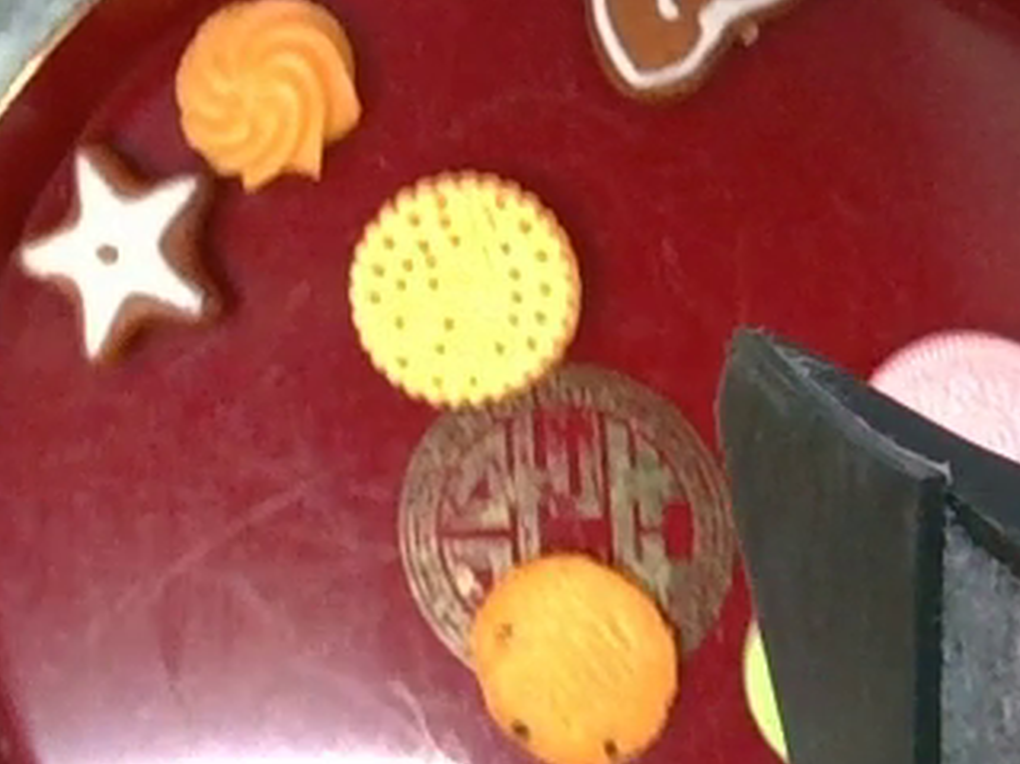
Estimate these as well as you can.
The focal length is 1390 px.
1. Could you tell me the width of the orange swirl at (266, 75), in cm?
4.0 centimeters.
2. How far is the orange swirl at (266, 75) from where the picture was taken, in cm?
29.9 centimeters.
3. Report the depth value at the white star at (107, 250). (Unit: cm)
30.8 centimeters.
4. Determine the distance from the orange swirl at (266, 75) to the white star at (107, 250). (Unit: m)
0.053 meters.
